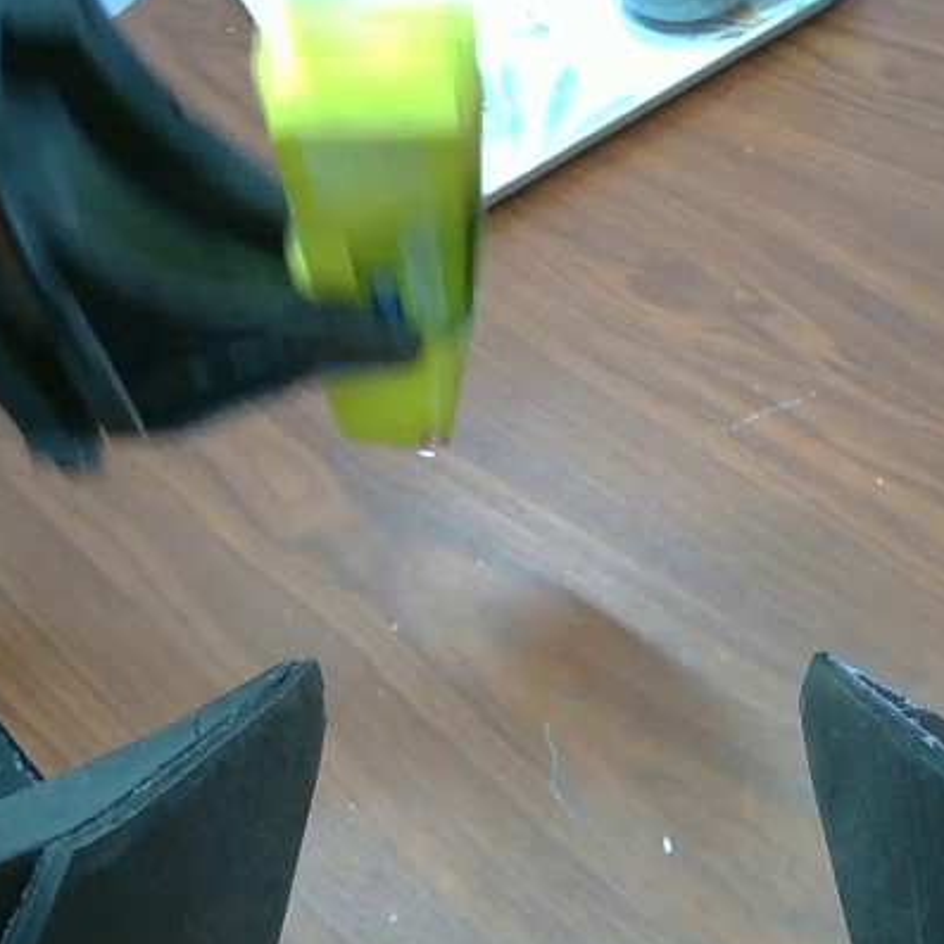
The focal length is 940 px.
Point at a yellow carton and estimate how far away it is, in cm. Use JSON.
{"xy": [367, 86], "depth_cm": 17.8}
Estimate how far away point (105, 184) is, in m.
0.206
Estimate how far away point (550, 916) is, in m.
0.354
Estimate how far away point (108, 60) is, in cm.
19.5
